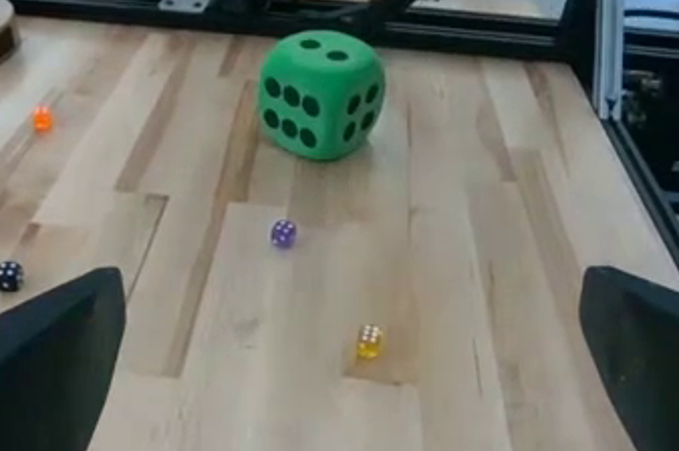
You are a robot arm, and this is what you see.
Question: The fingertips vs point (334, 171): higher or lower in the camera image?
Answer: Lower.

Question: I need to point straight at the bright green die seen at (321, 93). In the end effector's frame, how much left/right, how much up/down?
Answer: Right by 0.6cm, then down by 5.2cm.

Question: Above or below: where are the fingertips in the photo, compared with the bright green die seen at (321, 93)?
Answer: Below.

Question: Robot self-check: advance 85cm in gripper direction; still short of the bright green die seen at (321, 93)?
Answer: No.

